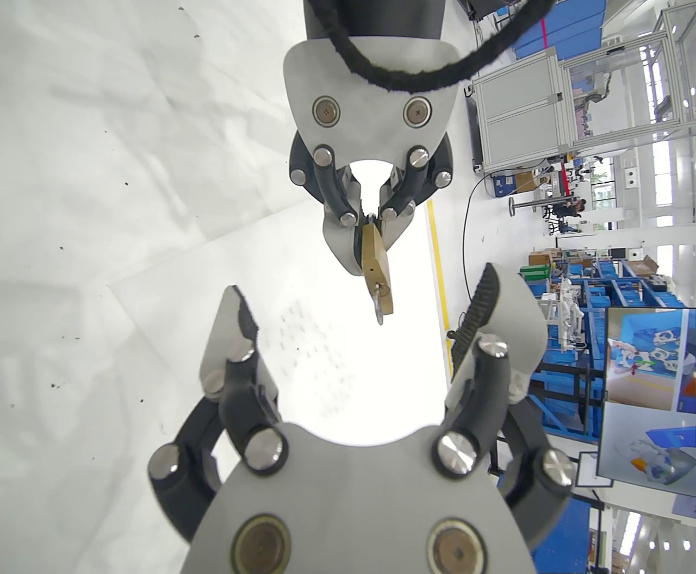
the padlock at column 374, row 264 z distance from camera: 13.1cm
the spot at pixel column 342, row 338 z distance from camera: 31.2cm
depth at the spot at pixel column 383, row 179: 38.6cm
